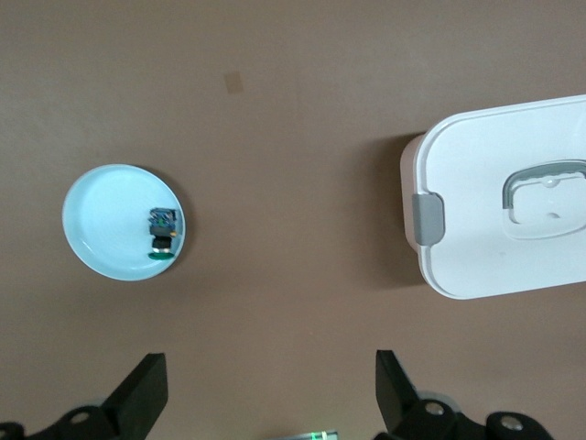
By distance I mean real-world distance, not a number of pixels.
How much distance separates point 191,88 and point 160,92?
4.7cm

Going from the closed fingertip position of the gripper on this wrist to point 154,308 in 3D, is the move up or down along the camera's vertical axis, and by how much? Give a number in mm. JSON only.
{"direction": "down", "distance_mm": 82}

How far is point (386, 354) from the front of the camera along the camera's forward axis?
14.3 cm

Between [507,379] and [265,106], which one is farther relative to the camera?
[507,379]

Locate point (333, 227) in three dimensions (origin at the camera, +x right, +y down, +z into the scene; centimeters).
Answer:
(6.2, 0.6, 58.7)

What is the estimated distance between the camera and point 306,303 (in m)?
0.615

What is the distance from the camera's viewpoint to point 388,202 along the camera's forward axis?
0.582m

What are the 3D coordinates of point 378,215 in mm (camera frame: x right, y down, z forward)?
(137, -13, 587)

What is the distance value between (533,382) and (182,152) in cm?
76.5

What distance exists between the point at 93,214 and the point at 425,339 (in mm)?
606

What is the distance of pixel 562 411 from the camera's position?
0.692 metres

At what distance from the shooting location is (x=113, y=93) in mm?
525

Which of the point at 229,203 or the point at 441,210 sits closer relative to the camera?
the point at 441,210

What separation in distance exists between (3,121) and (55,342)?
36.8 centimetres

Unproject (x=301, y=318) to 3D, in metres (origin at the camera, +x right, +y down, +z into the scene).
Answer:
(0.010, 0.165, 0.621)

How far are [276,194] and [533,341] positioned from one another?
0.549 m

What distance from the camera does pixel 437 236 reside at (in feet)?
1.424

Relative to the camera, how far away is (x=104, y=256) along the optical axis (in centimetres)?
57.7

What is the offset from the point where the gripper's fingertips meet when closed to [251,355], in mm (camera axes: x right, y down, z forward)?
(-69, 172, 468)

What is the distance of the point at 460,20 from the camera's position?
526 mm

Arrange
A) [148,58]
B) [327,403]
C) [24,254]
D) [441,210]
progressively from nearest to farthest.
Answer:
[441,210]
[148,58]
[24,254]
[327,403]

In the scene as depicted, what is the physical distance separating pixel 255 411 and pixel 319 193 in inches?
16.62

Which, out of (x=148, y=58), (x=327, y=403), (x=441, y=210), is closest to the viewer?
(x=441, y=210)

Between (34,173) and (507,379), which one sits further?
(507,379)

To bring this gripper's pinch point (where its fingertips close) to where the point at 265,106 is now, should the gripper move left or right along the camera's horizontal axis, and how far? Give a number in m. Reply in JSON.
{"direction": "left", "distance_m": 0.037}

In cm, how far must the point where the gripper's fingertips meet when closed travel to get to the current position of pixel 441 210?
33.2

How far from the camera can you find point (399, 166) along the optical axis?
56.9 cm
